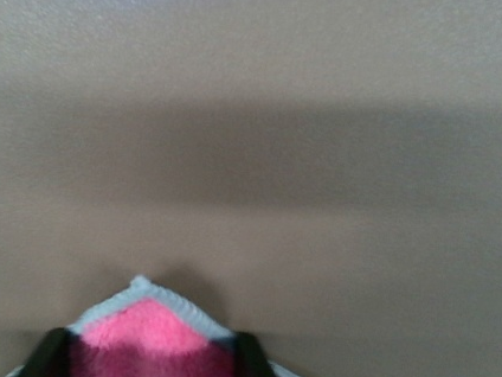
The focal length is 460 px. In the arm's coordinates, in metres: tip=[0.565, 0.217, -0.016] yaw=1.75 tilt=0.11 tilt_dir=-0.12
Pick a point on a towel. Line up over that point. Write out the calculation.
Towel: pixel (148, 375)
Where the gripper would land: (156, 353)
Offset right in the picture: about 0.001 m
Offset up in the picture: about 0.009 m, ignoring height (the point only appears below the landing spot because of the viewpoint)
Picture right, in the arm's axes = (cos(yaw), sin(yaw)) = (cos(1.75), sin(1.75)) = (-0.178, 0.984)
Picture up, in the arm's axes = (-sin(yaw), cos(yaw)) = (-0.984, -0.178)
Move = offset right * picture right + offset up * picture up = 0.001 * (-0.178, 0.984) + 0.009 * (-0.984, -0.178) = (-0.009, -0.001) m
New position = tip + move = (0.565, 0.217) + (-0.009, -0.001) = (0.556, 0.216) m
Distance to move = sqrt((-0.009)^2 + (-0.001)^2) = 0.009 m
Lined up before the move (within 0.02 m)? 0.009 < 0.02, so yes
